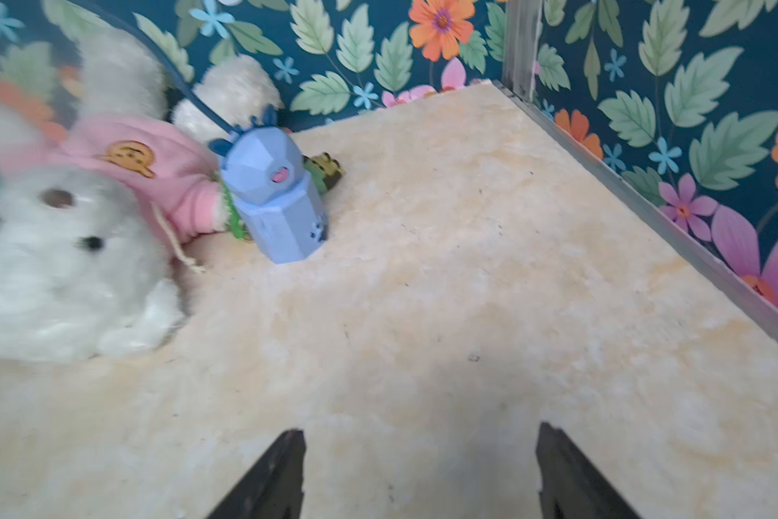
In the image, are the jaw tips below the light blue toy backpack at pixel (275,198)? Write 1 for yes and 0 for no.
1
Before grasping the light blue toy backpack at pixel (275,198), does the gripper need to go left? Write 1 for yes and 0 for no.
1
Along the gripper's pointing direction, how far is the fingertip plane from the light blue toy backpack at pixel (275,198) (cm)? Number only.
19.7
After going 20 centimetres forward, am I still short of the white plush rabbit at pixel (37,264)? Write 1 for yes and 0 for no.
0
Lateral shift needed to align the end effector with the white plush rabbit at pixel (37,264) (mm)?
222 to the left
